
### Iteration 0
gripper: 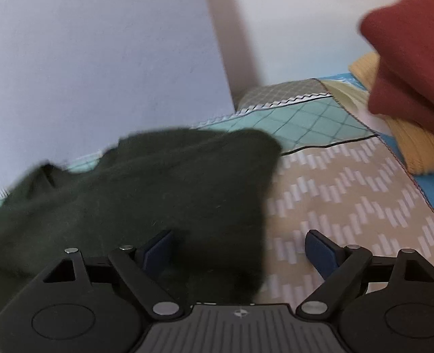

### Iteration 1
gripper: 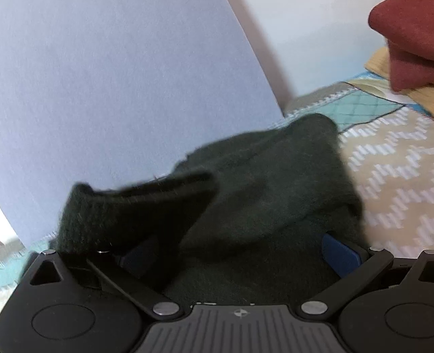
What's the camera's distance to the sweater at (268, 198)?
6.9 inches
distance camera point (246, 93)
12.6 inches
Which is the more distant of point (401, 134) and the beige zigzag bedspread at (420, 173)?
point (401, 134)
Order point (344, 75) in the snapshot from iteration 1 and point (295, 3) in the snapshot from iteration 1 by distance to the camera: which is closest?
point (295, 3) in the snapshot from iteration 1
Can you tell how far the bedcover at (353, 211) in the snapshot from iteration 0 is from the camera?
6.3 inches
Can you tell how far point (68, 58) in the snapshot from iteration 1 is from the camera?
11.9 inches
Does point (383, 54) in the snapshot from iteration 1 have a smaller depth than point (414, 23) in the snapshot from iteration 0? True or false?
false
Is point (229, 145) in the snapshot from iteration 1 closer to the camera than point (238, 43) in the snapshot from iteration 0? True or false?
true
